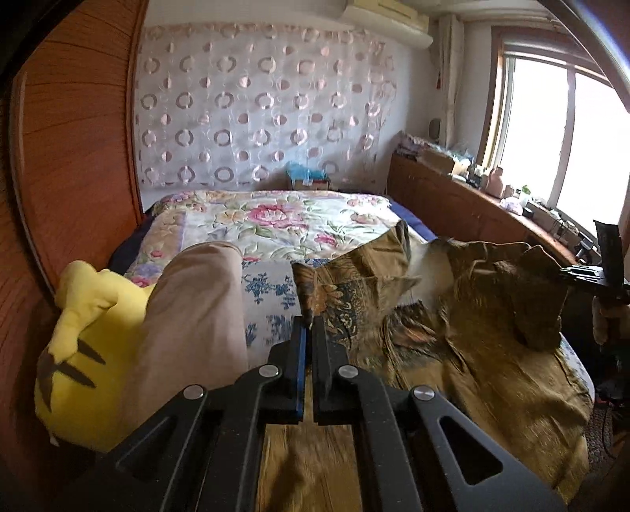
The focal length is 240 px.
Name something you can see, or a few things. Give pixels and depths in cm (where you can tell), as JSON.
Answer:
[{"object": "yellow plush toy", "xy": [87, 335]}, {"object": "floral bed", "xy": [276, 221], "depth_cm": 111.7}]

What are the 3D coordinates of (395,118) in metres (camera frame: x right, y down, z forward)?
(0.818, -1.383, 1.897)

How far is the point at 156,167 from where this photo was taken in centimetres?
160.6

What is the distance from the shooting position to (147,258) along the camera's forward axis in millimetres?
657

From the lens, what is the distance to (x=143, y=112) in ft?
4.259

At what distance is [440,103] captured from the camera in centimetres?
170.4

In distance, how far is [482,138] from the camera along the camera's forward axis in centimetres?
145.0

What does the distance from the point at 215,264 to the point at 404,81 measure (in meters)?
2.452

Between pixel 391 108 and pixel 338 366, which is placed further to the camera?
pixel 391 108

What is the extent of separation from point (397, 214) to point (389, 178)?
1.055 meters

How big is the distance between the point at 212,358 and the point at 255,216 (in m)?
0.998

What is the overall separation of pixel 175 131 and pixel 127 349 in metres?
1.827

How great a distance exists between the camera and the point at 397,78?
1651mm

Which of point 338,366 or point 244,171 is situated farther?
point 244,171

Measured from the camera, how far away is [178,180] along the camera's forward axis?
1736mm

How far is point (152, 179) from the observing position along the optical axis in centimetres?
164.7

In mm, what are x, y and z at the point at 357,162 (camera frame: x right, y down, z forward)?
(445, -940, 2056)

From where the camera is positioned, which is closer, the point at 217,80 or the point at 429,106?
the point at 217,80
